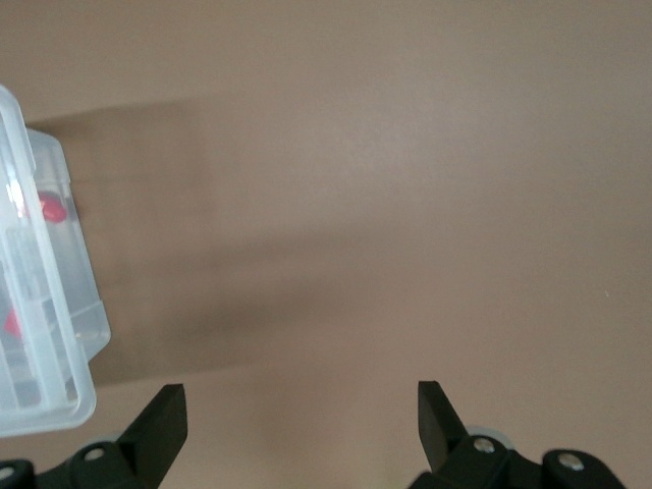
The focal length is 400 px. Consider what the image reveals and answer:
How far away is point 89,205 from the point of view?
60.7 cm

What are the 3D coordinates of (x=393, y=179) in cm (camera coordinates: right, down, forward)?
(9.7, -9.8, 58.6)

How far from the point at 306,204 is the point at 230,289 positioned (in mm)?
180

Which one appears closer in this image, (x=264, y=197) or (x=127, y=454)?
(x=127, y=454)

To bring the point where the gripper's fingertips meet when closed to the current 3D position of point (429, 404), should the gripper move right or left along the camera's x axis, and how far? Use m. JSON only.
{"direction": "right", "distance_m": 0.045}

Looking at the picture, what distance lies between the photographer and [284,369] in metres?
0.636

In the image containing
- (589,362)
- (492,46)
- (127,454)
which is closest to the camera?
(127,454)

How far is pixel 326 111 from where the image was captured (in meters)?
0.574

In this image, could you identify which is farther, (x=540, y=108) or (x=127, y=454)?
(x=540, y=108)

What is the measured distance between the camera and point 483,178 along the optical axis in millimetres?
581

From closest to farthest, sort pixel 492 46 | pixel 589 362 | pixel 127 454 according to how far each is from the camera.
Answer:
pixel 127 454
pixel 492 46
pixel 589 362

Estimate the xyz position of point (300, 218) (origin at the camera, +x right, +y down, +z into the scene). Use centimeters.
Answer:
(-4.3, -4.2, 59.9)

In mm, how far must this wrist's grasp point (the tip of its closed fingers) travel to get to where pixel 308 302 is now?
456

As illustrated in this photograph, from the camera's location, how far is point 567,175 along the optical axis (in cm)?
57.6

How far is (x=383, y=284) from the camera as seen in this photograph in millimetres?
610

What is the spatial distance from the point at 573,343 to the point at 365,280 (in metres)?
0.343

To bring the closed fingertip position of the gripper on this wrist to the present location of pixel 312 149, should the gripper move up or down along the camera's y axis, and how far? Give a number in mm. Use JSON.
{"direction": "up", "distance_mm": 203}

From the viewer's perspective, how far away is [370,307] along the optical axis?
616 mm

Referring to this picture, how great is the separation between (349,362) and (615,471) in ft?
1.561

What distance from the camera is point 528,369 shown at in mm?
623

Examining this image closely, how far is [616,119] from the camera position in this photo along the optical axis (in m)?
0.562

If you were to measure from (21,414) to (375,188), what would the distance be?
54.9cm

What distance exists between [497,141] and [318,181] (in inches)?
10.58

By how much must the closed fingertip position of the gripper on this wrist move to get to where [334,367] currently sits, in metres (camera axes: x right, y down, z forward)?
(0.021, 0.135, 0.469)

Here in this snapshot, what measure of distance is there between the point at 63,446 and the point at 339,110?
72.3 centimetres

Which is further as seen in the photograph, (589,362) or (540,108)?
(589,362)

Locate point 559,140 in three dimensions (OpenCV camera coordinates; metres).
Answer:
(0.336, -0.154, 0.569)
